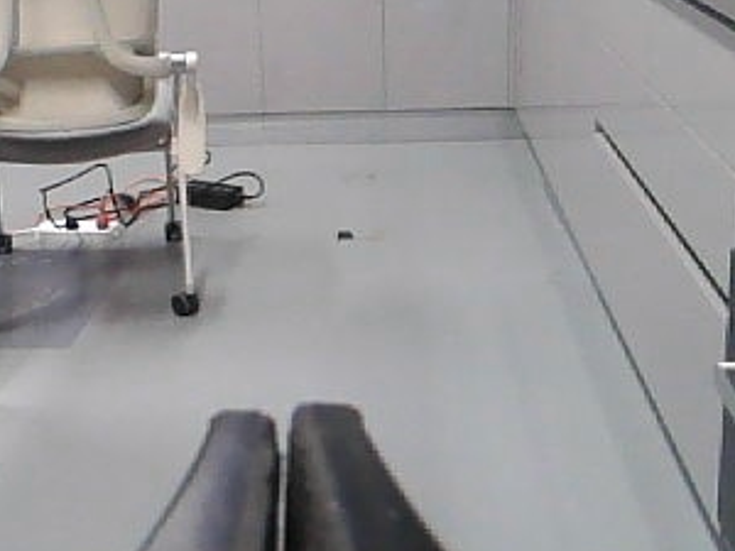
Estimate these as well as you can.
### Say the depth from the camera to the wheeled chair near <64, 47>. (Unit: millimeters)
2409mm

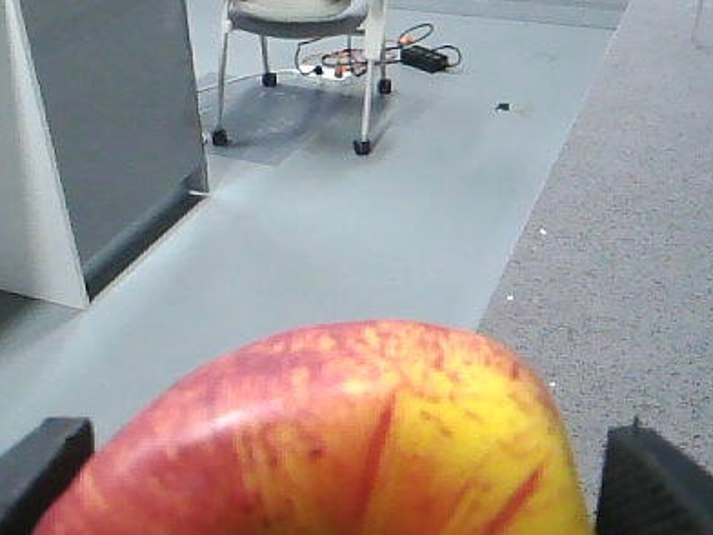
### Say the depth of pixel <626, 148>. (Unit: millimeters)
1030mm

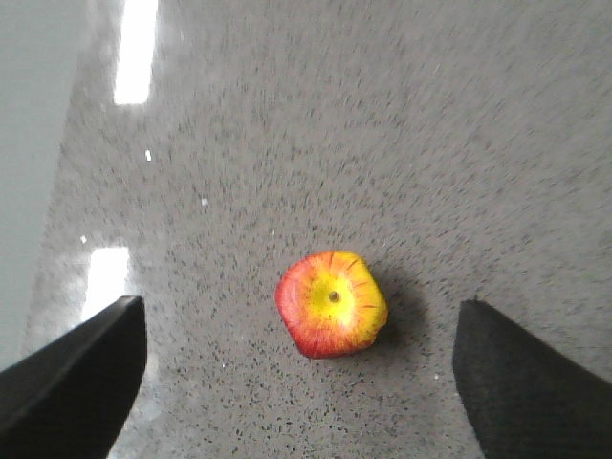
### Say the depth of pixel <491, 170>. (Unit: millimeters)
363mm

